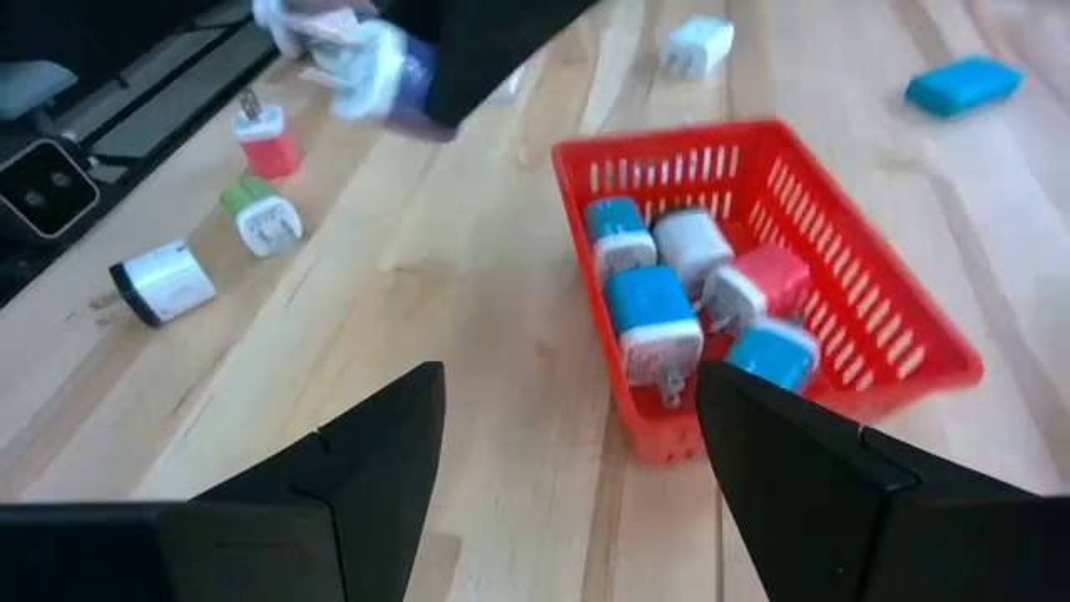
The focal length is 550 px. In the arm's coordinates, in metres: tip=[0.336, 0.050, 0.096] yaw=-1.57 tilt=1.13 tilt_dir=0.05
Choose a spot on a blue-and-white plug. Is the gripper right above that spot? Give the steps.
Blue-and-white plug: at (651, 328)
Going straight down, the gripper lands at: (594, 567)
Gap right in the image ≈ 0.028 m
Gap up in the image ≈ 0.076 m
Image right, in the arm's axes = (cos(yaw), sin(yaw)) = (cos(-1.57), sin(-1.57)) = (0.001, -1.000)
Image up, in the arm's axes = (-sin(yaw), cos(yaw)) = (1.000, 0.001)
Move = gap right × image right + gap up × image up = 0.028 × (0.001, -1.000) + 0.076 × (1.000, 0.001) = (0.076, -0.028) m
Goal = tip + move = (0.336, 0.050) + (0.076, -0.028) = (0.412, 0.022) m
Length of the move = √(0.076² + (-0.028)²) = 0.081 m
Lined up (within 0.02 m)? 0.081 ≥ 0.02, so no
